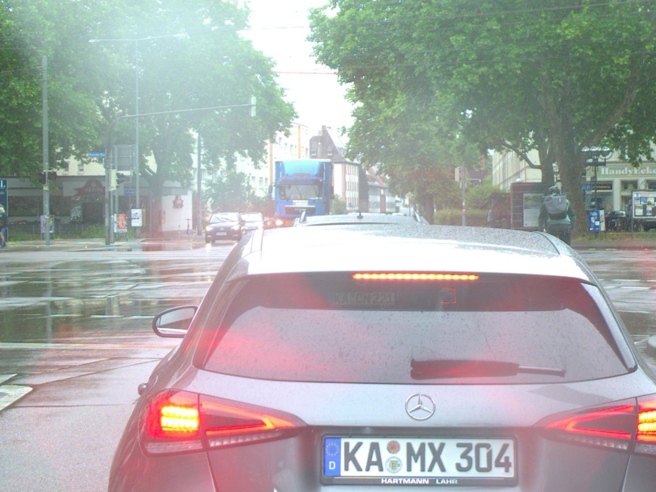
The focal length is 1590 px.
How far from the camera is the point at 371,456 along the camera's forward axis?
167 inches

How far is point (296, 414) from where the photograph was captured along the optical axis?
4210mm

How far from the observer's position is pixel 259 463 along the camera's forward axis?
420cm

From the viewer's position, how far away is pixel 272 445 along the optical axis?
4236mm

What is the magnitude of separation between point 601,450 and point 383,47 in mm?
65729

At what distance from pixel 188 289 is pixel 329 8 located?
205ft

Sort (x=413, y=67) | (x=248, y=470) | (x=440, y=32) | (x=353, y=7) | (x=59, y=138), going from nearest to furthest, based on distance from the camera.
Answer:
(x=248, y=470), (x=440, y=32), (x=353, y=7), (x=413, y=67), (x=59, y=138)

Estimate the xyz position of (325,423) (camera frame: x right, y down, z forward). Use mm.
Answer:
(-7, 467, 4214)

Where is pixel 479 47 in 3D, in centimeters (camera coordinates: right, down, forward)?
(578, -751, 6039)

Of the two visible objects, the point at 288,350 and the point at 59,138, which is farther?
the point at 59,138

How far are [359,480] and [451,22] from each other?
58.0 metres

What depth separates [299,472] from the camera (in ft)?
13.8

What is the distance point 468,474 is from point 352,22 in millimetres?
61292

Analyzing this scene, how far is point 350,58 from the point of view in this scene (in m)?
64.1

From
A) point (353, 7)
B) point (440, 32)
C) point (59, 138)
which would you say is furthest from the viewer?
point (59, 138)

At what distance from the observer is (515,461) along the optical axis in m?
4.21

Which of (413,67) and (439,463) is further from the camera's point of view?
(413,67)

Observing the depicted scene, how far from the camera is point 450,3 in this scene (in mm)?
60980

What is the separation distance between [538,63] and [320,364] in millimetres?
68444

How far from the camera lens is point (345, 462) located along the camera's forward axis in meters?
4.23

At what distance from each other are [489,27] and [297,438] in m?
57.5

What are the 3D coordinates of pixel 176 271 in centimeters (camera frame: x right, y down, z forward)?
(-42, 7, 435)

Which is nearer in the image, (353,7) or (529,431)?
(529,431)
